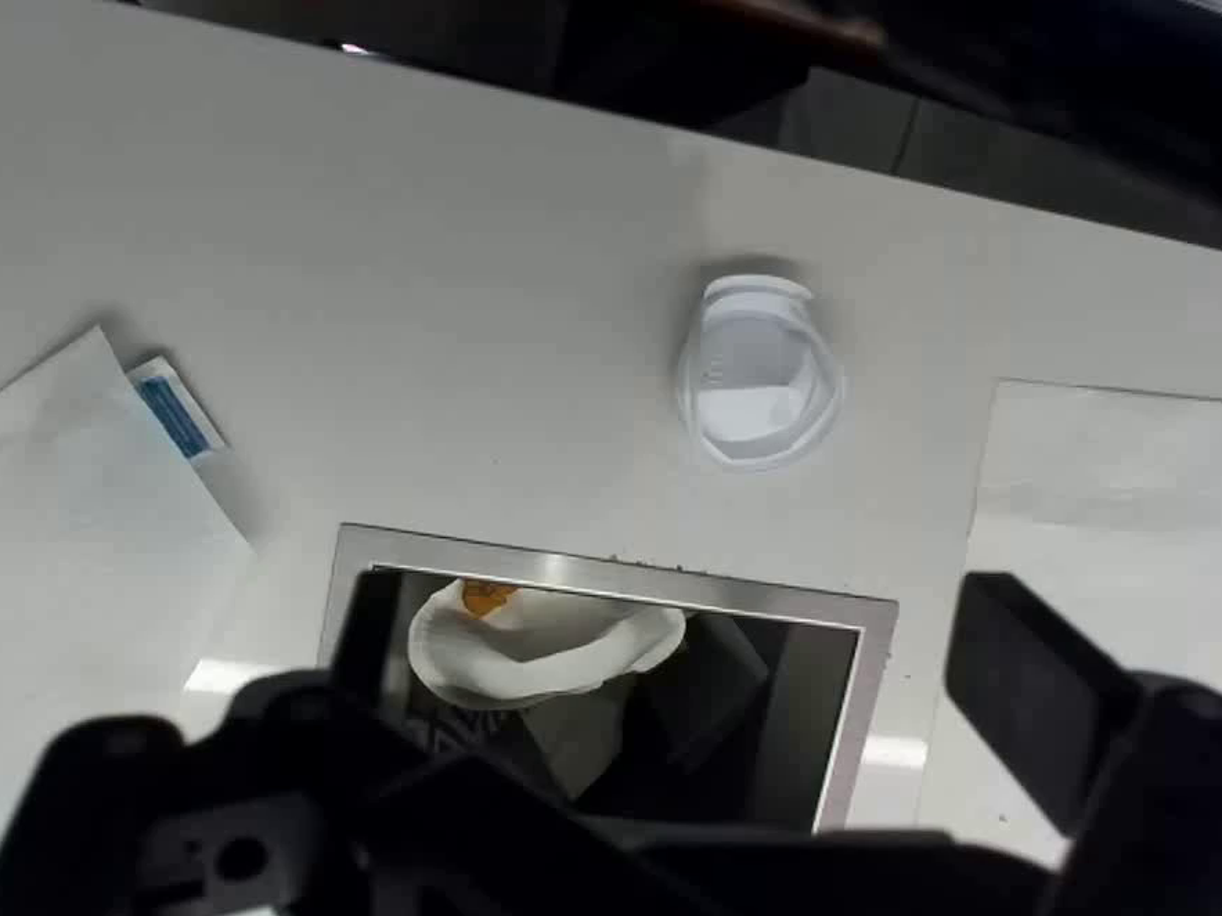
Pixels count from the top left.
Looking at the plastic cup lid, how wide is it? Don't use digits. Eight centimetres.
